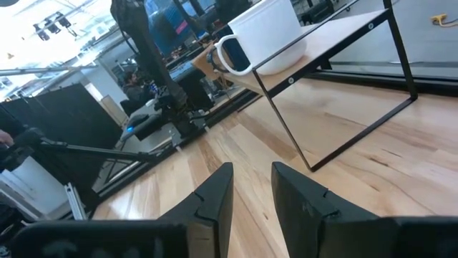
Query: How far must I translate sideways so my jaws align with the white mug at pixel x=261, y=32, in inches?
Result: Right 1.2 in.
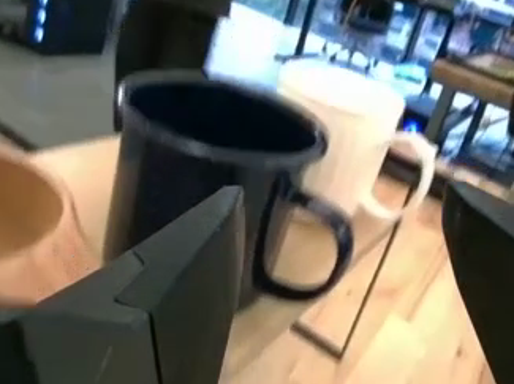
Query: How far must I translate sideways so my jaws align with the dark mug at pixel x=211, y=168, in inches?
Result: Left 1.7 in.
